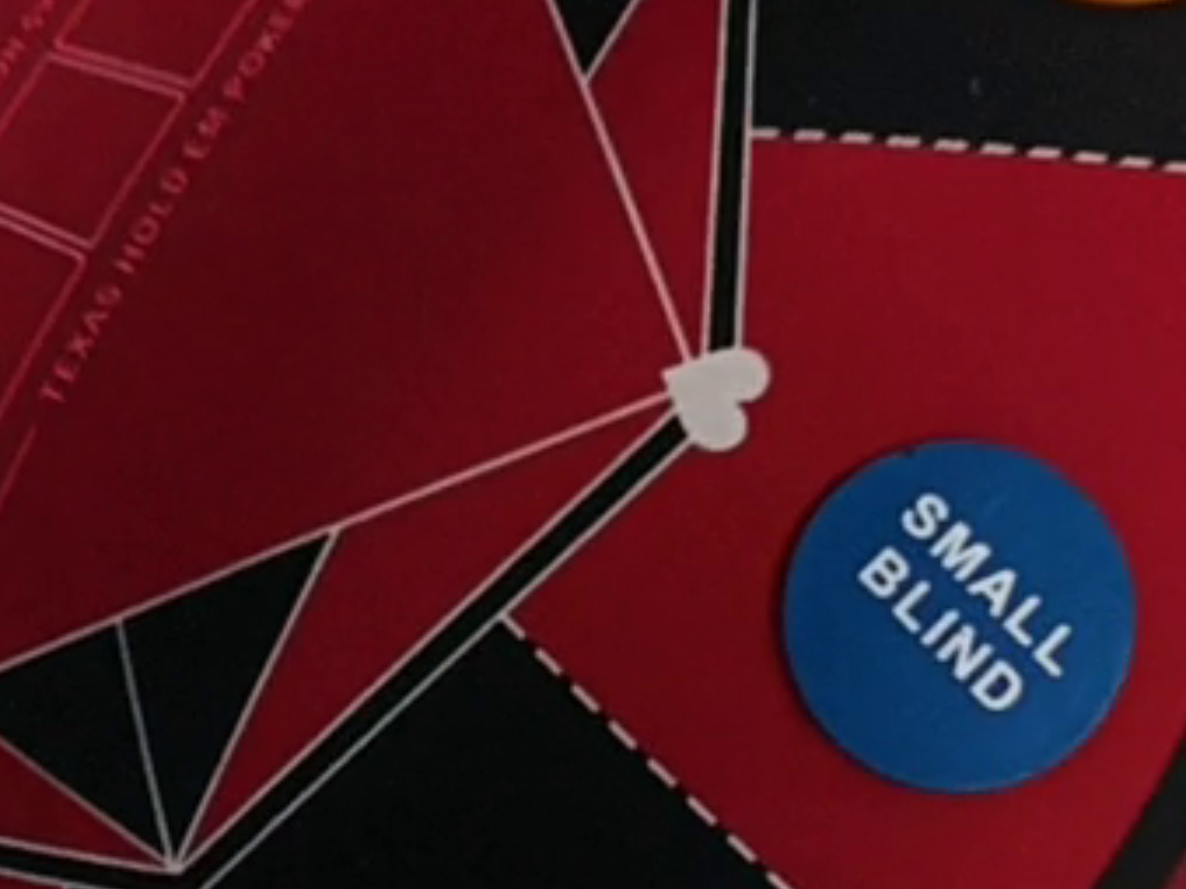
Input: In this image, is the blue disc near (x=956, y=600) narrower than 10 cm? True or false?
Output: true
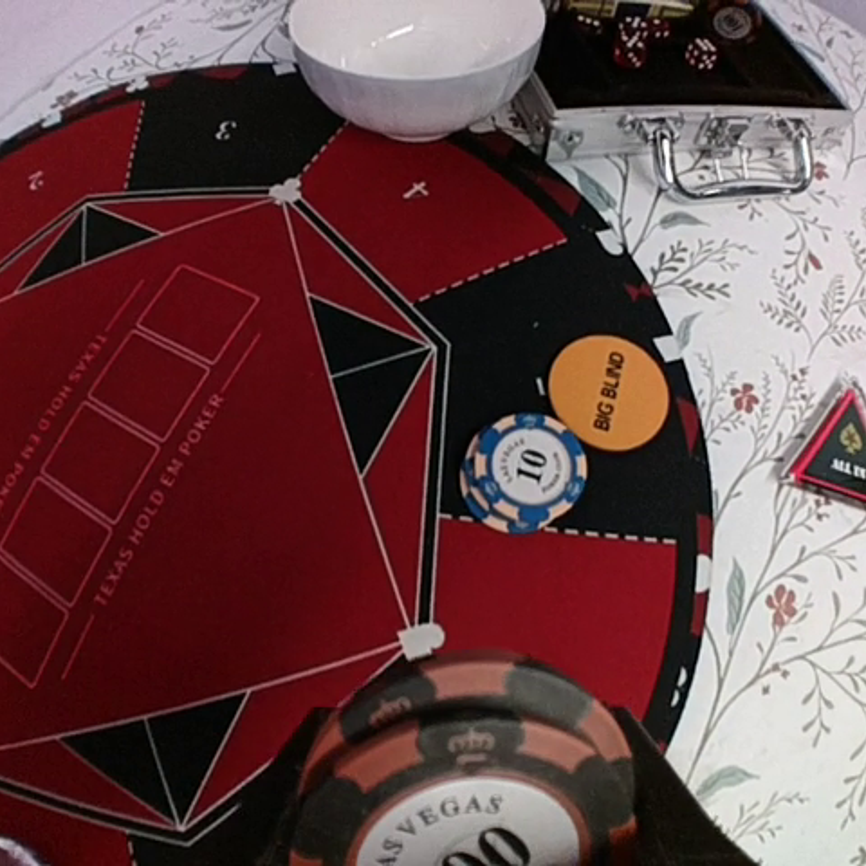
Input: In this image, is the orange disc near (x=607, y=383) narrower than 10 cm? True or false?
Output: true
